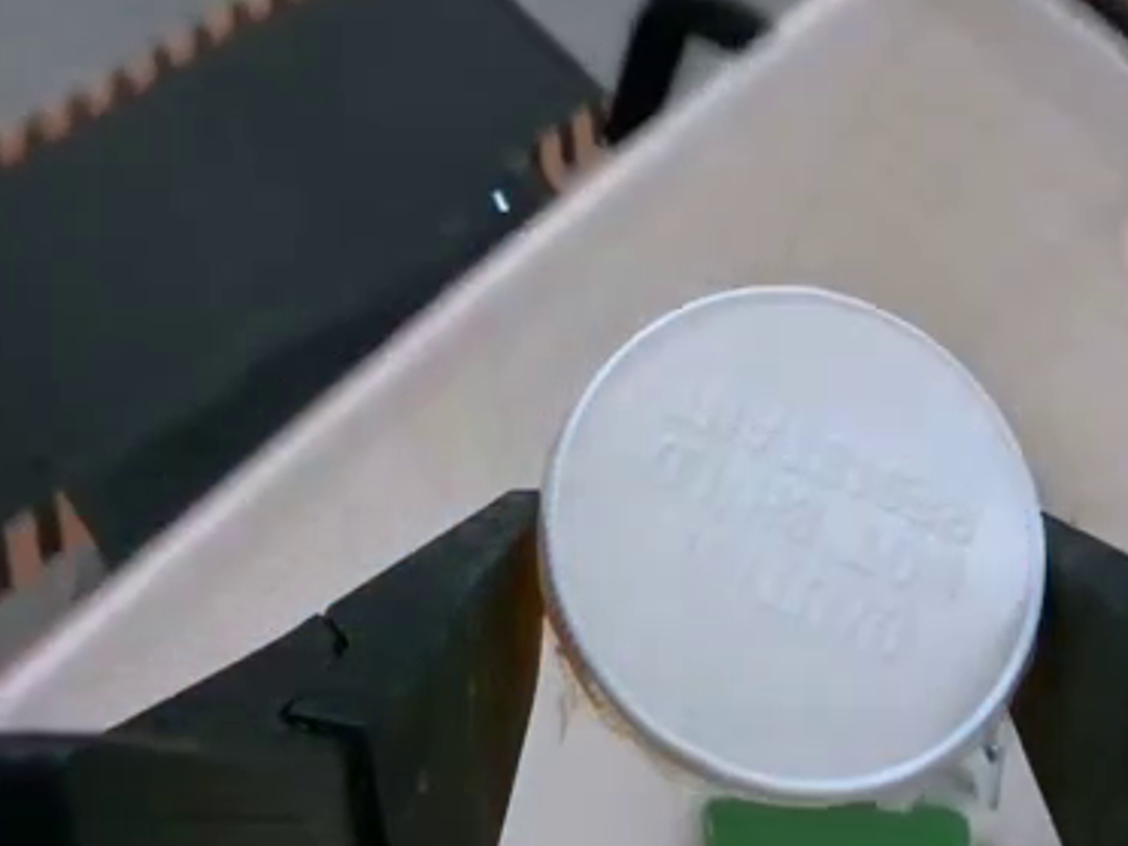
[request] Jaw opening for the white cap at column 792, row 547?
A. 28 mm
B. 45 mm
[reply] B. 45 mm
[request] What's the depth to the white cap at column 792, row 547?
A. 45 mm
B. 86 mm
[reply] B. 86 mm
